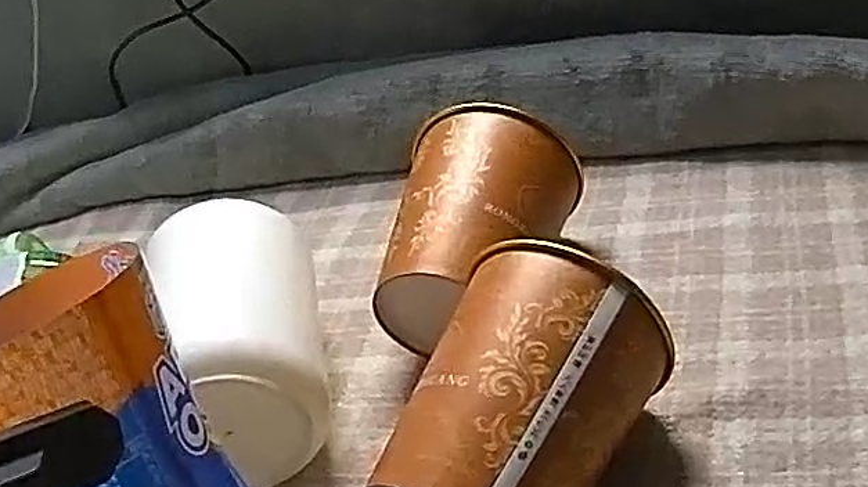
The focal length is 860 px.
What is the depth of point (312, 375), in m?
0.28
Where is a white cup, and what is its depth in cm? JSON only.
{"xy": [227, 266], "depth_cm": 29.4}
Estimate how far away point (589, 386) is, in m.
0.23
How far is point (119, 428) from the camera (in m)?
0.17
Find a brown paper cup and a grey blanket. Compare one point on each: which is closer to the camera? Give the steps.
Brown paper cup: at (550, 359), depth ≈ 22.9 cm
Grey blanket: at (658, 90), depth ≈ 37.6 cm
Depths: 22.9 < 37.6
Answer: brown paper cup
